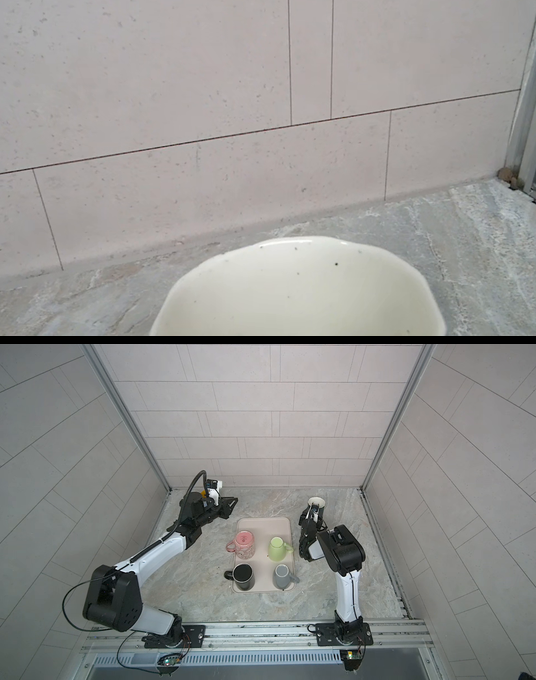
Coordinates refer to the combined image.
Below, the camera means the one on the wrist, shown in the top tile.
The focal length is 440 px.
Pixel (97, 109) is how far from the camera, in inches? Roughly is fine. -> About 13 inches from the camera.
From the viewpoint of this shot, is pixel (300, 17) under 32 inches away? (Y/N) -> Y
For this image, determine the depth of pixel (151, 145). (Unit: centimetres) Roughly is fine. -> I'd say 36 centimetres.
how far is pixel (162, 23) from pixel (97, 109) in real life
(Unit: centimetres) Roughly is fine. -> Close to 8 centimetres.
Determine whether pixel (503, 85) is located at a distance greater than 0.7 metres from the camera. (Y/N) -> N
